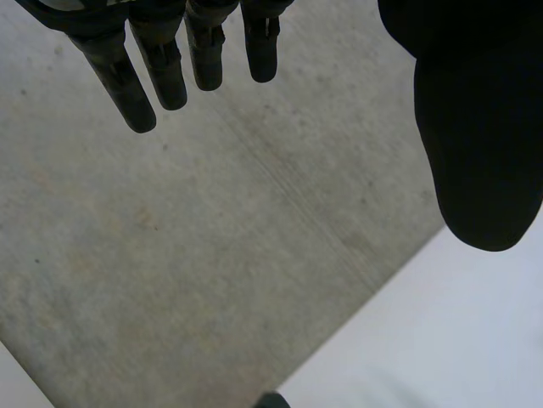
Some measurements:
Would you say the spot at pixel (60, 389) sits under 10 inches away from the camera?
no
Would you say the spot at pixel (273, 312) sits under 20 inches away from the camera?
no
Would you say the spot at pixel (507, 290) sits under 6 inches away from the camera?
no
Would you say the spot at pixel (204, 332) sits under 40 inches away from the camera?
yes
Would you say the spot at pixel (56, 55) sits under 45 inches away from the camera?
yes
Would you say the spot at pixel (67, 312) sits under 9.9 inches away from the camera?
no
